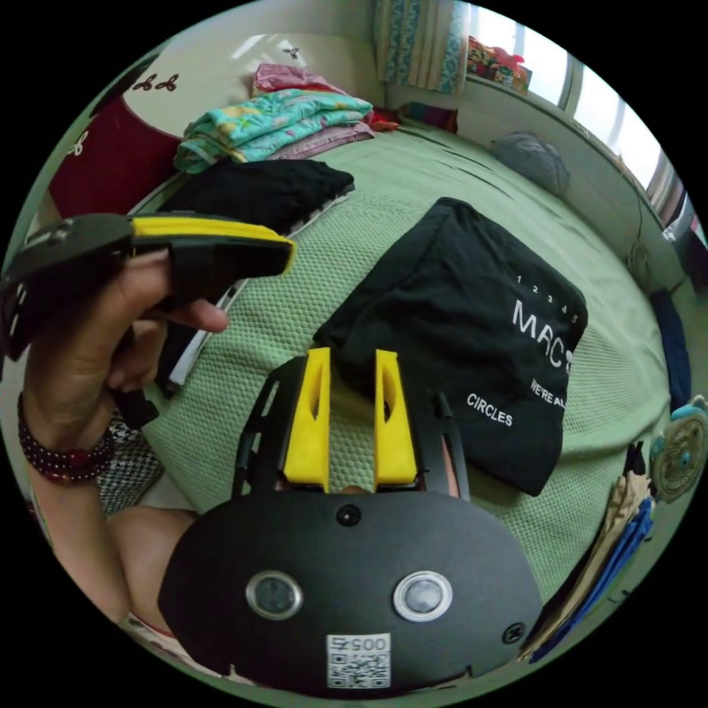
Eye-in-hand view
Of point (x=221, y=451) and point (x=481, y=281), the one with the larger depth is point (x=481, y=281).
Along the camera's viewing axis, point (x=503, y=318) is 193 mm out.
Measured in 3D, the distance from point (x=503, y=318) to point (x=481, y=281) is 53 mm.
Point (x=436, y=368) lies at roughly 183 mm from the camera.
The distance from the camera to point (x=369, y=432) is 176 mm.
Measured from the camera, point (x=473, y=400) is 177 mm away.
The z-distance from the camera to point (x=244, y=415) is 182 mm.
